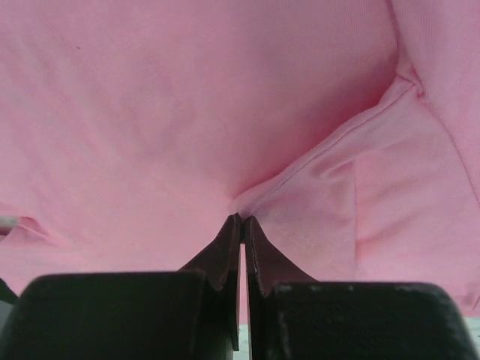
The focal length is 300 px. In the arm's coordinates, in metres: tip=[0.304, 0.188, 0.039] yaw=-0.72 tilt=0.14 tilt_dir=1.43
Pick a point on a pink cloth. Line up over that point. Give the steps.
Pink cloth: pixel (159, 118)
Going straight down, the gripper lands at: (246, 187)
Gap right in the picture ≈ -0.043 m
Gap up in the picture ≈ 0.040 m
Picture right, in the arm's axes = (cos(yaw), sin(yaw)) = (cos(-0.72), sin(-0.72)) = (0.752, -0.659)
Picture up, in the arm's axes = (-sin(yaw), cos(yaw)) = (0.659, 0.752)
Move = gap right × picture right + gap up × picture up = -0.043 × (0.752, -0.659) + 0.040 × (0.659, 0.752) = (-0.006, 0.058) m
Target = tip + move = (0.304, 0.188) + (-0.006, 0.058) = (0.298, 0.246) m
Distance to move = √((-0.006)² + 0.058²) = 0.058 m
Already lined up (within 0.02 m)? 0.058 ≥ 0.02, so no
